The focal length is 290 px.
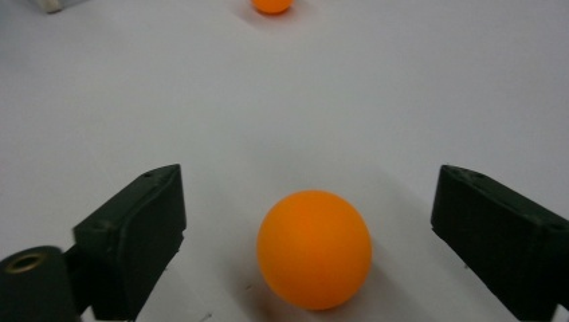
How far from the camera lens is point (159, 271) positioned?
73mm

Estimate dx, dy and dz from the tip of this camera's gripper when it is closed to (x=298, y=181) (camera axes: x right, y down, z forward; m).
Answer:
(-0.002, 0.004, 0.031)

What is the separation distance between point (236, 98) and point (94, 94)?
8.6 cm

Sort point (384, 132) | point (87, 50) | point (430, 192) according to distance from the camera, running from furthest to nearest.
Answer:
point (87, 50) > point (384, 132) > point (430, 192)

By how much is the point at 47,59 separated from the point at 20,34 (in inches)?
1.63

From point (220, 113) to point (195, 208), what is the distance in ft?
0.196

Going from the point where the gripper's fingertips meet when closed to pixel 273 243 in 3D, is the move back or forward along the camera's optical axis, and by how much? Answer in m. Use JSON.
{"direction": "back", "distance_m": 0.019}

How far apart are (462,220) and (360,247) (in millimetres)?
30

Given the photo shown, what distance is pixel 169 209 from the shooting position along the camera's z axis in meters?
0.079

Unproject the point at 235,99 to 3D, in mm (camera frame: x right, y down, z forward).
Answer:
(-29, -36, 174)

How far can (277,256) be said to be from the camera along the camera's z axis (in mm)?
92

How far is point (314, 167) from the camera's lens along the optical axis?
0.148 meters

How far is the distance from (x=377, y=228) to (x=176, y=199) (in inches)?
3.48

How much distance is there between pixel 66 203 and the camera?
0.133m

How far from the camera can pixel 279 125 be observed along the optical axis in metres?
0.163

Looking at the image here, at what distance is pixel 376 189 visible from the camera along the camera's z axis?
14.1 cm

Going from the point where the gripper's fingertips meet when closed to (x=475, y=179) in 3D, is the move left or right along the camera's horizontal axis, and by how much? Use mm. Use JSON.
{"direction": "right", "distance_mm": 46}

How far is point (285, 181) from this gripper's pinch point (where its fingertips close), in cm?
3.2

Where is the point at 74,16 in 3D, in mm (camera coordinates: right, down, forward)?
(-160, -110, 221)

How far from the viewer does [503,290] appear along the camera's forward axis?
0.071 metres

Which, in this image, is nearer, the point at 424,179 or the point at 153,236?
the point at 153,236

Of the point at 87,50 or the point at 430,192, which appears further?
the point at 87,50

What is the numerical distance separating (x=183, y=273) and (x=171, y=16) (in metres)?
0.194

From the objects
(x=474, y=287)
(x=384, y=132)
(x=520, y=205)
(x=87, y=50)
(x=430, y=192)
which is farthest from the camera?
(x=87, y=50)

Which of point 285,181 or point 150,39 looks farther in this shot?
point 150,39

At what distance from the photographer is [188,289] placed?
4.50 inches

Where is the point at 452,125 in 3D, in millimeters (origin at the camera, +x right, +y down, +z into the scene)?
(97, -20, 166)
